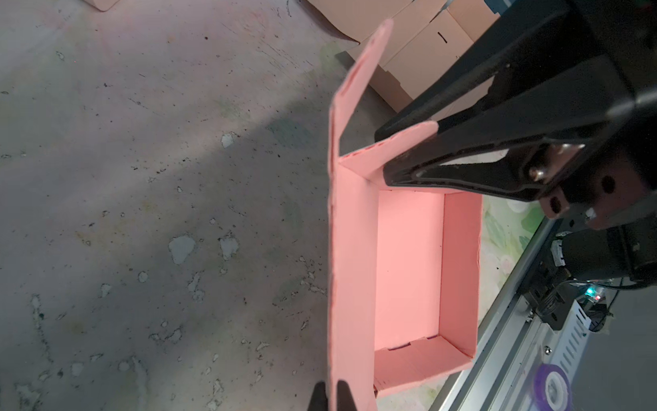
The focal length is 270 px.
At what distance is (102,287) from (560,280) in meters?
0.493

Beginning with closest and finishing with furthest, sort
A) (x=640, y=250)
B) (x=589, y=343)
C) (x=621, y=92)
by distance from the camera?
(x=621, y=92) → (x=640, y=250) → (x=589, y=343)

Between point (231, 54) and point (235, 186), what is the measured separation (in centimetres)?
13.6

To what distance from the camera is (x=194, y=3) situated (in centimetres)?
29.9

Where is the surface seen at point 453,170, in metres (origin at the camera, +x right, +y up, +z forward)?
(0.064, 0.016, 0.139)

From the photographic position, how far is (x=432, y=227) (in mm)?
231

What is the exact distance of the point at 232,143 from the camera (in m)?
0.260

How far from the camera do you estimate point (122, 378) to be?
6.80 inches

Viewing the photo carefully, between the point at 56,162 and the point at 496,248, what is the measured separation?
448mm

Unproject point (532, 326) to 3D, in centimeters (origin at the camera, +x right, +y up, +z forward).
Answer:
(25.6, -14.1, 32.0)

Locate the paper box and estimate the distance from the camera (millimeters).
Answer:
[409,267], 222 millimeters

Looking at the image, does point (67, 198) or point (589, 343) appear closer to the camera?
point (67, 198)

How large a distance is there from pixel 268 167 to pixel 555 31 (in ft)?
0.702

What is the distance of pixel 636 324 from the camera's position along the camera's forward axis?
0.397 metres

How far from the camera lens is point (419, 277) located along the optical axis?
22.7 cm

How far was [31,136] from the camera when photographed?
207 mm

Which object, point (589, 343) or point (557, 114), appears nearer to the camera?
point (557, 114)

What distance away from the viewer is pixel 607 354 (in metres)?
0.351
